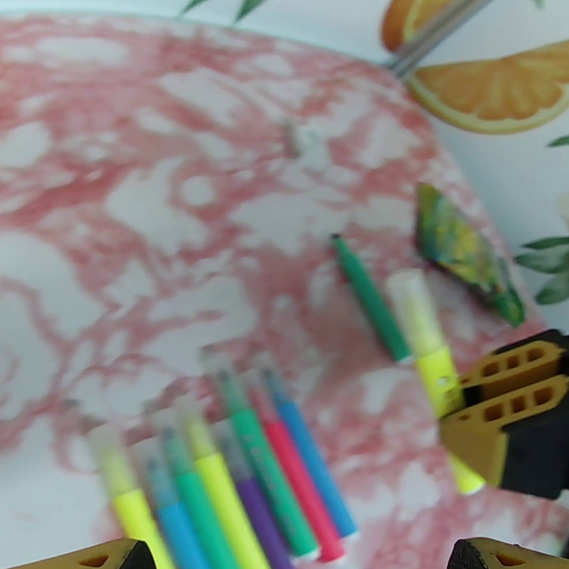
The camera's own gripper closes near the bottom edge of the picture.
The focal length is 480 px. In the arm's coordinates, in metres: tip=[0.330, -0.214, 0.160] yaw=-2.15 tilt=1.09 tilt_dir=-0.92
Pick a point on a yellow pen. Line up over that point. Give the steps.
Yellow pen: pixel (131, 504)
Spot straight below the gripper: (103, 555)
Error right in the picture: about 0.010 m
Error up in the picture: about 0.027 m
Picture right, in the arm's axes = (cos(yaw), sin(yaw)) = (cos(-2.15), sin(-2.15)) = (-0.547, -0.837)
Picture up, in the arm's axes = (-sin(yaw), cos(yaw)) = (0.837, -0.547)
Move = error right * picture right + error up * picture up = 0.010 * (-0.547, -0.837) + 0.027 * (0.837, -0.547) = (0.017, -0.023) m
Goal = tip + move = (0.330, -0.214) + (0.017, -0.023) = (0.347, -0.237) m
Length of the move = sqrt(0.017^2 + (-0.023)^2) = 0.029 m
Lined up before moving (within 0.02 m)? 0.029 >= 0.02, so no
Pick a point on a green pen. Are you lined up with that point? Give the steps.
Green pen: pixel (383, 323)
Spot straight below the gripper: (103, 555)
Error right in the picture: about 0.194 m
Error up in the picture: about 0.187 m
Picture right, in the arm's axes = (cos(yaw), sin(yaw)) = (cos(-2.15), sin(-2.15)) = (-0.547, -0.837)
Picture up, in the arm's axes = (-sin(yaw), cos(yaw)) = (0.837, -0.547)
Move = error right * picture right + error up * picture up = 0.194 * (-0.547, -0.837) + 0.187 * (0.837, -0.547) = (0.050, -0.265) m
Goal = tip + move = (0.330, -0.214) + (0.050, -0.265) = (0.380, -0.479) m
Length of the move = sqrt(0.050^2 + (-0.265)^2) = 0.270 m
Lined up (within 0.02 m)? 0.270 >= 0.02, so no
